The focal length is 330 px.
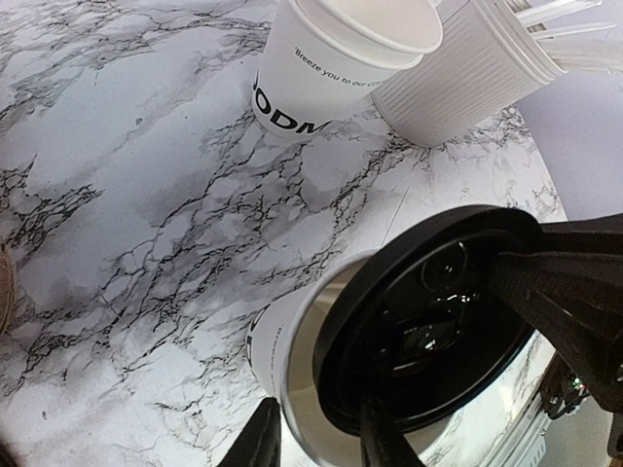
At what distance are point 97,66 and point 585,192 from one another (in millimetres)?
678

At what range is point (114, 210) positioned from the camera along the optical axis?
0.176m

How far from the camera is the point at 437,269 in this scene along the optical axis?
0.320 ft

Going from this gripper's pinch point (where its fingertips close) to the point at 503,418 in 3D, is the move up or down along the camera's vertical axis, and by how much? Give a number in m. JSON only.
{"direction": "down", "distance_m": 0.144}

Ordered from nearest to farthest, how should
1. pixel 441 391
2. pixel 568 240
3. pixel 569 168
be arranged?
pixel 568 240, pixel 441 391, pixel 569 168

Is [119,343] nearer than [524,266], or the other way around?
[524,266]

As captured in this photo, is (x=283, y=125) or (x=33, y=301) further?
(x=283, y=125)

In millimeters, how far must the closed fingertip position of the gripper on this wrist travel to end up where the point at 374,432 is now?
26

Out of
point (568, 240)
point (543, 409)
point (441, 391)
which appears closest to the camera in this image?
point (568, 240)

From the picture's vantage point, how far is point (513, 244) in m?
0.091

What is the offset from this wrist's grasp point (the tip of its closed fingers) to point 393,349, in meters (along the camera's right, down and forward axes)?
(0.026, -0.014, 0.017)

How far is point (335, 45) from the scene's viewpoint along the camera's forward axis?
0.132 m

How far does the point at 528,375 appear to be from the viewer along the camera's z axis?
1.036 feet

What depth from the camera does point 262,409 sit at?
0.083 meters

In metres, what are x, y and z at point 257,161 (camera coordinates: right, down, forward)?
(-0.042, -0.055, 0.224)

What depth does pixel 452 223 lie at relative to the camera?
0.245ft

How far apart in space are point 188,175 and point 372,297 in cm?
16.9

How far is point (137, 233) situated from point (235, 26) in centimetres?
19.5

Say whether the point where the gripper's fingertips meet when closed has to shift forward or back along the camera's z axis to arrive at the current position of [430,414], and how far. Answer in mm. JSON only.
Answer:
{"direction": "forward", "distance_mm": 18}

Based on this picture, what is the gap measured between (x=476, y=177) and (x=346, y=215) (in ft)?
0.604

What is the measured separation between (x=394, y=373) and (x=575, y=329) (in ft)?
0.226

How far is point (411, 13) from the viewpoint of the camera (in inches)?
5.66

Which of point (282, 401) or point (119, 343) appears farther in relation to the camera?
point (119, 343)

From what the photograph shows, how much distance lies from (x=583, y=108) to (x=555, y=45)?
0.377m

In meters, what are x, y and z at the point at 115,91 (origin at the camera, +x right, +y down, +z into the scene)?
(-0.143, -0.105, 0.187)

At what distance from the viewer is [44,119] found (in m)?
0.161

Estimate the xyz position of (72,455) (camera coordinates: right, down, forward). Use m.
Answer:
(-0.149, 0.131, 0.131)
